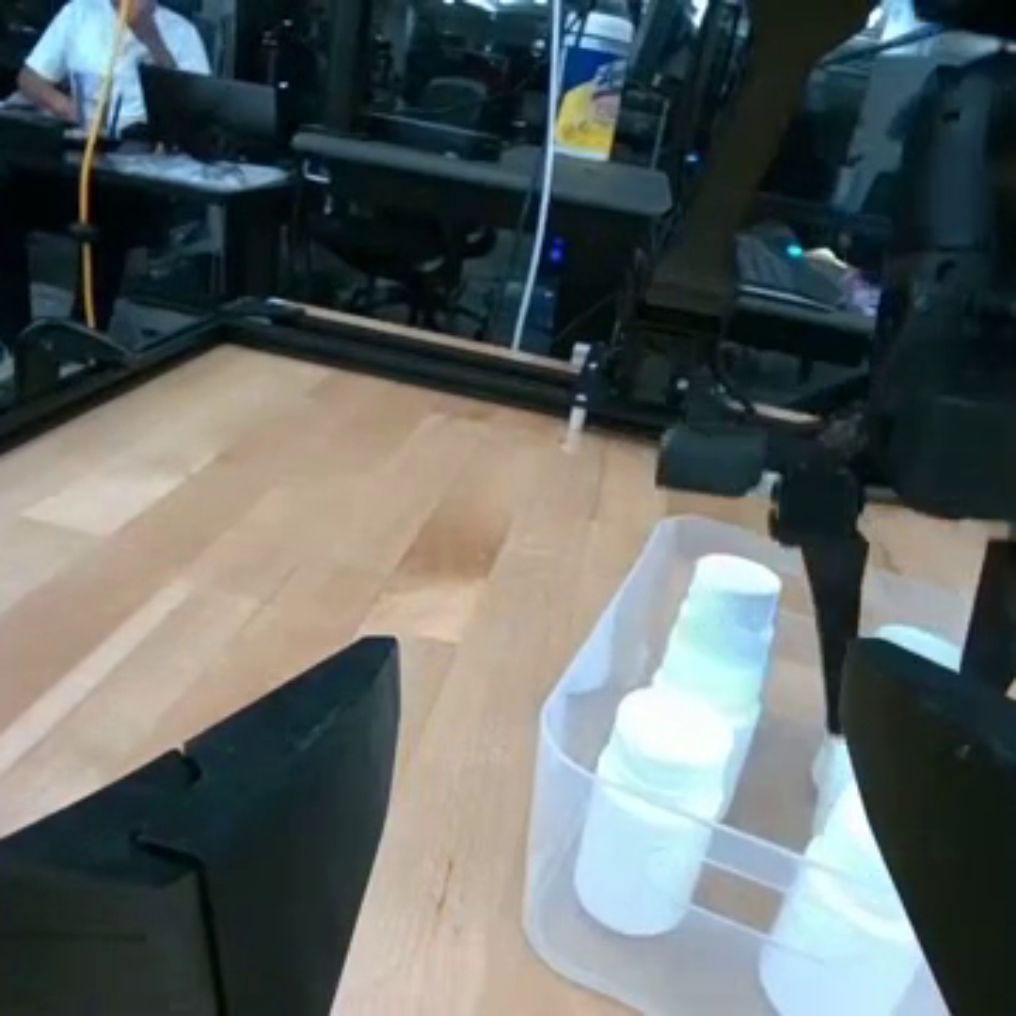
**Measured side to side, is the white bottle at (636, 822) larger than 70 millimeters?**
nope

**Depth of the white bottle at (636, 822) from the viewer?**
approximately 0.249 meters

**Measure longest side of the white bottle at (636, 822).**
approximately 0.073 meters

